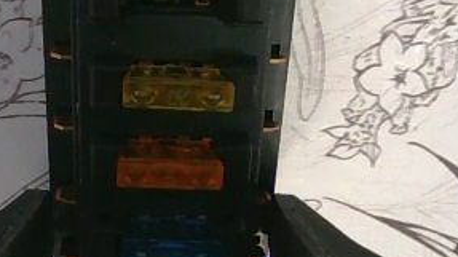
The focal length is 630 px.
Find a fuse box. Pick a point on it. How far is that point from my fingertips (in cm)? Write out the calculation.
Where the fingertips would meet: pixel (143, 205), depth ≈ 15.0 cm
Fuse box: pixel (166, 0), depth ≈ 10.9 cm
Forward = object depth - fingertip depth = 10.9 - 15.0 = -4.1 cm
Right of the fingertips ≈ 0.6 cm
Down from the fingertips ≈ -4.0 cm
Straight-line distance = √(forward² + right² + down²) = √((-4.1)² + 0.6² + (-4.0)²) = 5.8 cm
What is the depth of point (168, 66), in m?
0.111
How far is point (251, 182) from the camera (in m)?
0.117
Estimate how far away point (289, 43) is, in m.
0.133
